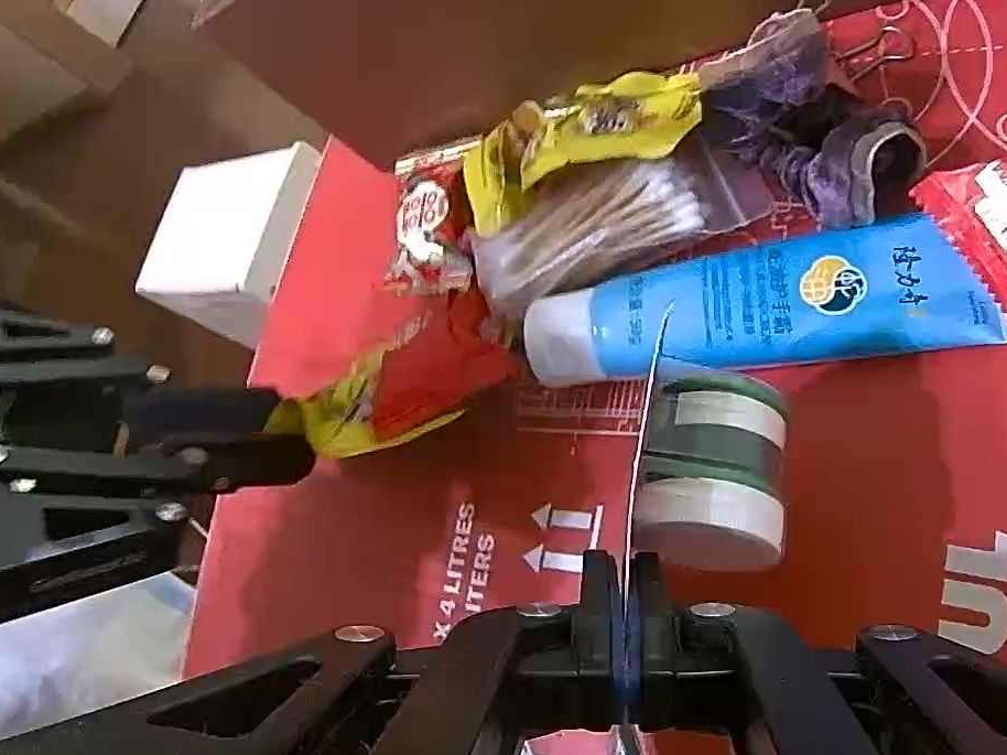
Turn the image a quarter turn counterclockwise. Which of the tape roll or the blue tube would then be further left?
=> The blue tube
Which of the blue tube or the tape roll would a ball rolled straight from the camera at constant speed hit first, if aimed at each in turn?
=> The tape roll
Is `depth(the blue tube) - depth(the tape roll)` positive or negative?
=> Positive
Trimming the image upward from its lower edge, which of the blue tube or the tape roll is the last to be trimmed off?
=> The blue tube
